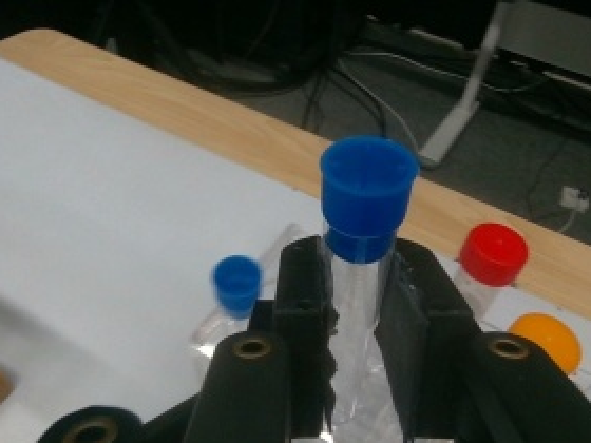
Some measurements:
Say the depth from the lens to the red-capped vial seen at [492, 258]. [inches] 5.9 in
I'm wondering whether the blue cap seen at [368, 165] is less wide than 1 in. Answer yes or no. yes
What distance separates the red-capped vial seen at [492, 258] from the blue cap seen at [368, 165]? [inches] 3.8 in
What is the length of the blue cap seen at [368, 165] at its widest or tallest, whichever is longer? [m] 0.020 m
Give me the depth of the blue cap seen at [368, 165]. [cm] 6.8 cm
